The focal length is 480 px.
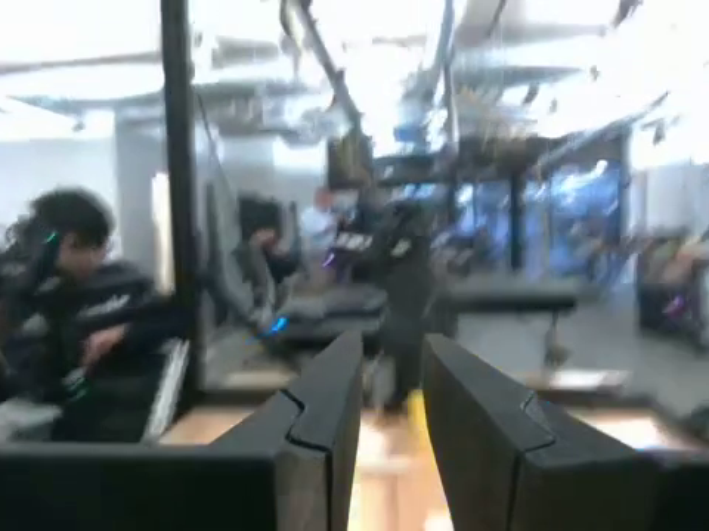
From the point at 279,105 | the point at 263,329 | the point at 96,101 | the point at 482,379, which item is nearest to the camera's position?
the point at 482,379

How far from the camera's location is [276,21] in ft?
10.484

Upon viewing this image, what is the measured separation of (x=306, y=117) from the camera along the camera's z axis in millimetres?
3564

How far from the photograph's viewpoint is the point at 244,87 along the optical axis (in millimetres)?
3453

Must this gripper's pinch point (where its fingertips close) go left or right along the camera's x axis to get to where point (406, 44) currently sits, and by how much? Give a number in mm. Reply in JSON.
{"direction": "right", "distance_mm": 382}

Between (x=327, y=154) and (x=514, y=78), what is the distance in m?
1.622

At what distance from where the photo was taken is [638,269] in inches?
162.11

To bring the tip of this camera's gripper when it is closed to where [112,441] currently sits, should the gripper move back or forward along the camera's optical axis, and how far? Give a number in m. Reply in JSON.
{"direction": "forward", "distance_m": 0.551}

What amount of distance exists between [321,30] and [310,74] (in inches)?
12.76

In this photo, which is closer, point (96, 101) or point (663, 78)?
point (96, 101)

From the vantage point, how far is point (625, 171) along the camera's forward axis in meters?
4.076

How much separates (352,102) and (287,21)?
725mm

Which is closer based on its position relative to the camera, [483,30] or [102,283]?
[102,283]

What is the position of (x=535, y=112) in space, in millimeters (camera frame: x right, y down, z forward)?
(1459, -1232, 3851)

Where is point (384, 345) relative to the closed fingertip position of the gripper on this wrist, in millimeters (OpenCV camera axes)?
(36, 107, 642)

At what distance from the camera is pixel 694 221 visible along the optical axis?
389.8 centimetres

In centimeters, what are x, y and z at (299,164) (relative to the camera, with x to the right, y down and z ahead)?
(-41.3, -75.6, 360.1)

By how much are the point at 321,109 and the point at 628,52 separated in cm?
243.7

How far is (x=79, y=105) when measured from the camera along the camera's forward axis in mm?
3132

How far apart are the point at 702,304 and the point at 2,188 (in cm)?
525.9

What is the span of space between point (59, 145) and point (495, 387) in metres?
3.723

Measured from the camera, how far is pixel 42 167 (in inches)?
123.14

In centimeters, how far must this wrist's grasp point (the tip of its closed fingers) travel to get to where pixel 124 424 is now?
73.9

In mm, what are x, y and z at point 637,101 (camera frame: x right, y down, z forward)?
(2262, -1316, 3800)

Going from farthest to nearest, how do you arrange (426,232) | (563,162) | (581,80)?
(563,162)
(581,80)
(426,232)

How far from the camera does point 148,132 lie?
3.208m
